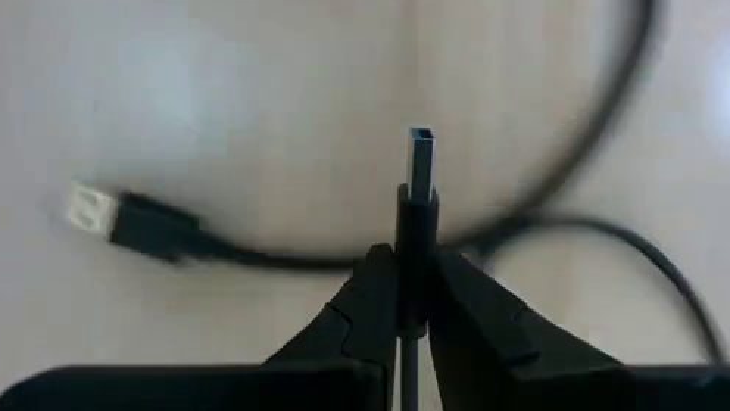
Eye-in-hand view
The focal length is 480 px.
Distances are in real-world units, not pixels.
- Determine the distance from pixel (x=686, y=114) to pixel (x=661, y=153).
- My estimate is 1.6 cm.
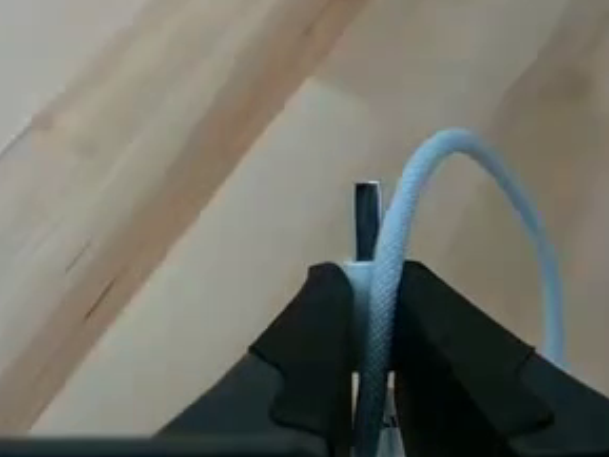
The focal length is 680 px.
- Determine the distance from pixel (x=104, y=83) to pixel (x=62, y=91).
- My estimate is 2.0 cm.
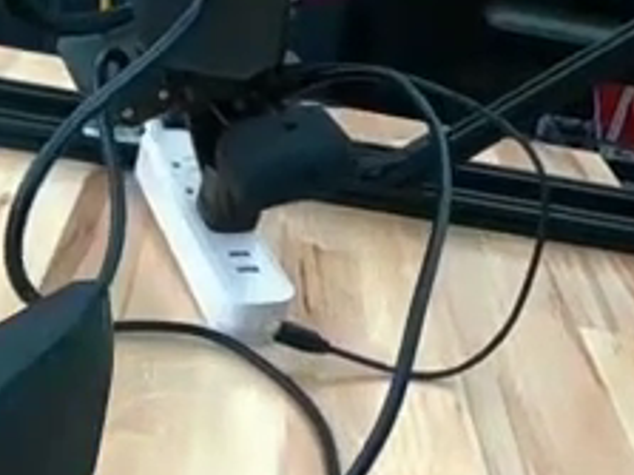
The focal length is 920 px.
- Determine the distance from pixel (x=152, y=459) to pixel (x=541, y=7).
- My estimate is 74.3 cm.
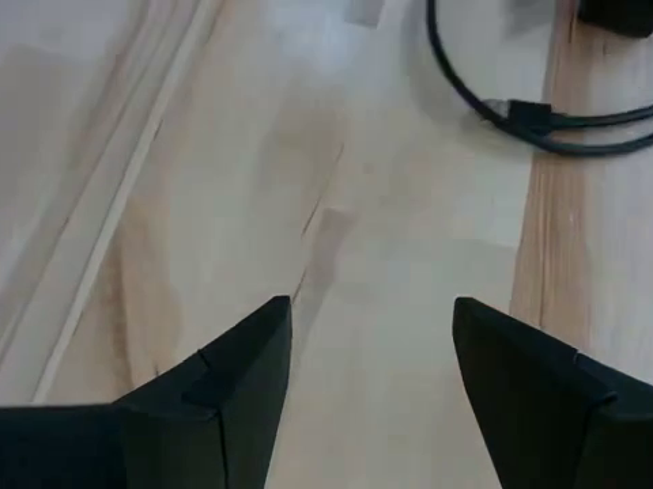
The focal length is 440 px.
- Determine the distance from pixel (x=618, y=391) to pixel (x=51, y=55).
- My estimate is 28.3 cm.
